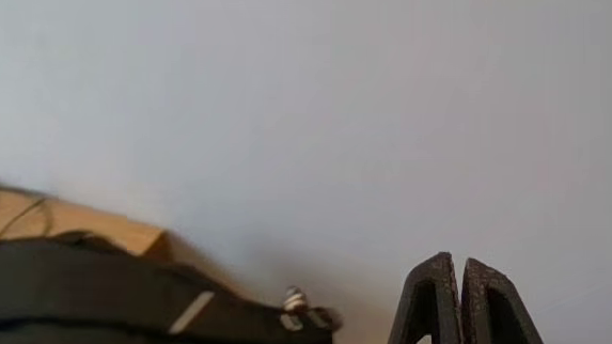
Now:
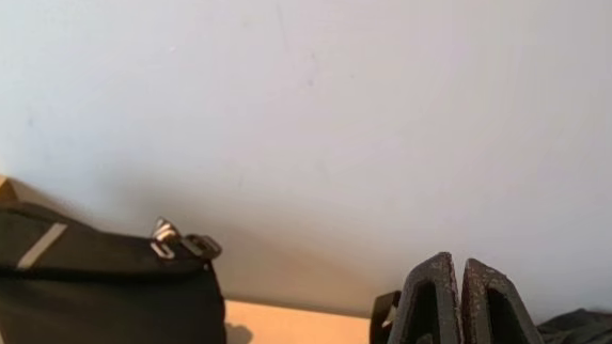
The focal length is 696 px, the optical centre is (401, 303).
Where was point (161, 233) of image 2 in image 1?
[291, 302]
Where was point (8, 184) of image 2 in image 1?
[164, 236]
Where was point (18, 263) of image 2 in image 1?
[171, 327]
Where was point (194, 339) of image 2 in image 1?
out of view
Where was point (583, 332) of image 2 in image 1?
out of view
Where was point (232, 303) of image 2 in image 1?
out of view
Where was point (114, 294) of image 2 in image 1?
out of view
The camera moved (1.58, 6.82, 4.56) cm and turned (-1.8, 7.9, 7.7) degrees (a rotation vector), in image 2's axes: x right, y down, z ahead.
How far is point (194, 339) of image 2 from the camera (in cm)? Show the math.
In image 1: out of view, so can't triangulate
Estimated depth: about 60.7 cm
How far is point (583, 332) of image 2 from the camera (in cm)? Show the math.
In image 1: out of view, so can't triangulate
Estimated depth: about 68.2 cm
